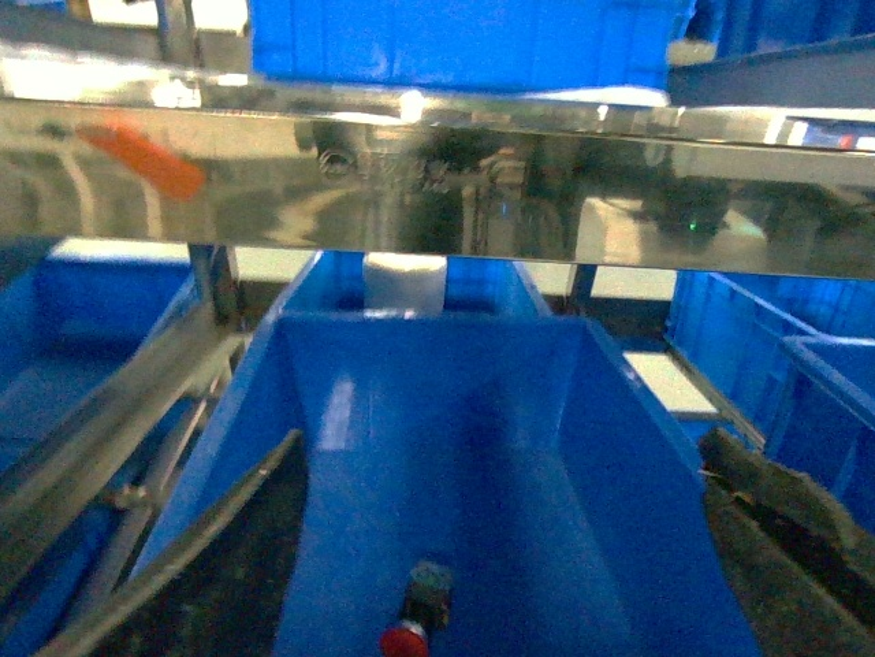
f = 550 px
What lateral and vertical jog brings the TCP onto the line toward the red button near (417,616) in metres? Return JSON. Count left and up as positive.
=> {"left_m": 0.033, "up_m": -0.331}
